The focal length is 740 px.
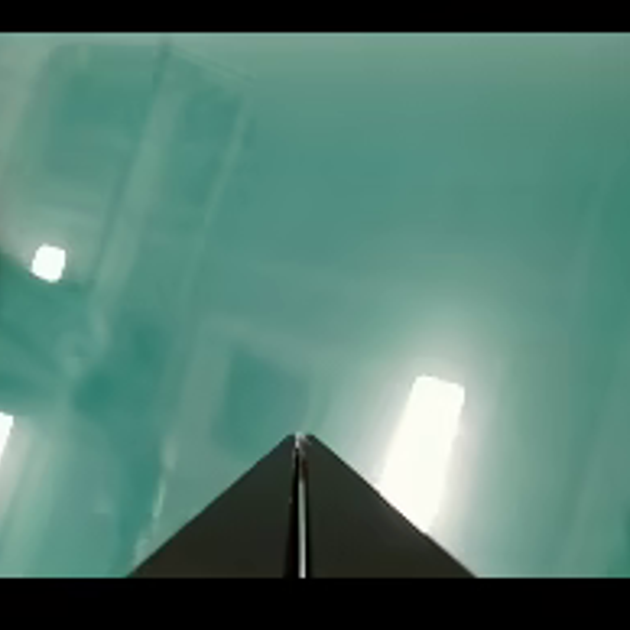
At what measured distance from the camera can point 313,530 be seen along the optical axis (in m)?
0.12

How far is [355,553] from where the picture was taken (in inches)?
4.44

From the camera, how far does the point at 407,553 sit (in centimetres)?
11.2

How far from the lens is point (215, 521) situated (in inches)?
4.66

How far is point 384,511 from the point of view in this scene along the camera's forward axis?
0.421 feet

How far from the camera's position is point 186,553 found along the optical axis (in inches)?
4.22
